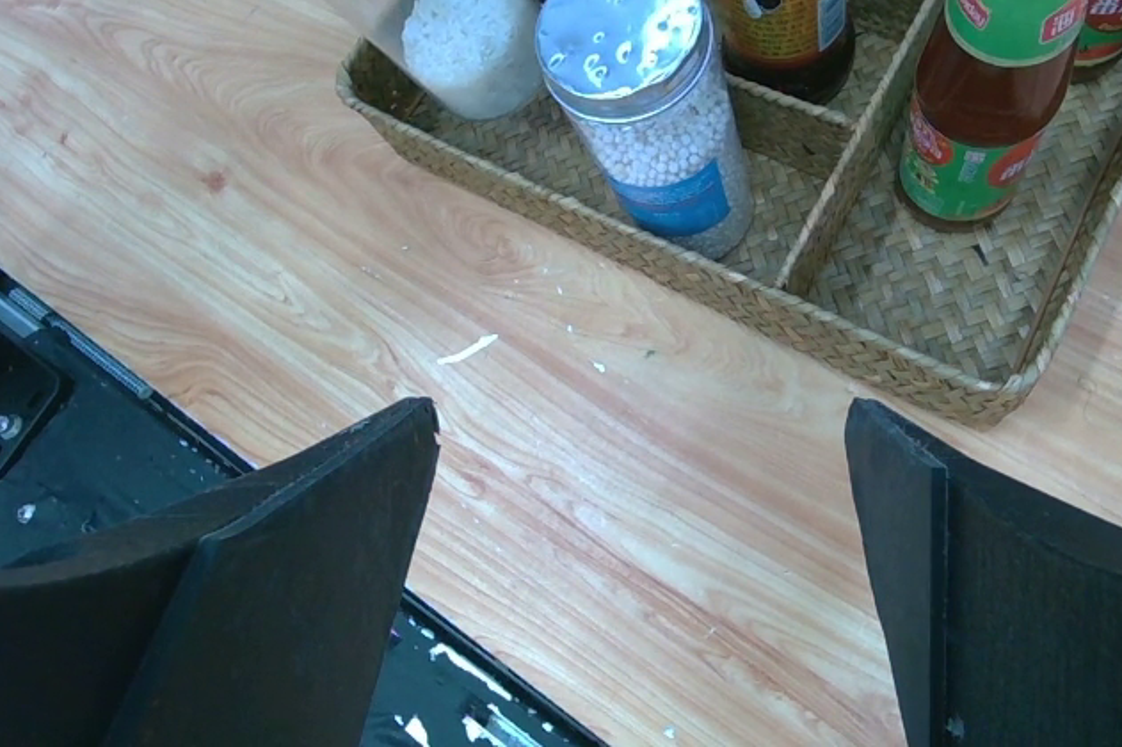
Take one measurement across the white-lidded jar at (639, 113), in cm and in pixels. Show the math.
Actual size ≈ 5.3 cm
Edge pixels: (581, 133), (726, 84)
Size in pixels = √((726 - 581)² + (133 - 84)²) = 153 px
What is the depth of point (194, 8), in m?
0.504
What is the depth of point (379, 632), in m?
0.121
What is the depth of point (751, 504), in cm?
34.1
